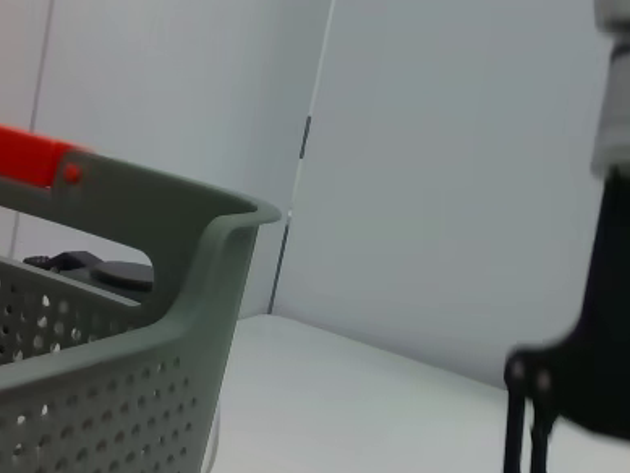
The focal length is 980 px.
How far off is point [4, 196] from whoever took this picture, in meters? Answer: The depth is 0.48 meters.
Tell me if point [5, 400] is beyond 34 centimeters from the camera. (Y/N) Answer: N.
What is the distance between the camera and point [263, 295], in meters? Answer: Estimated at 1.01 meters.
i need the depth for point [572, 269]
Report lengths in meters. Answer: Depth: 0.91 meters.
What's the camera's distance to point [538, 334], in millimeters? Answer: The depth is 928 millimeters.
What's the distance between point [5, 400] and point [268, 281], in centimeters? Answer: It comes to 74 centimeters.
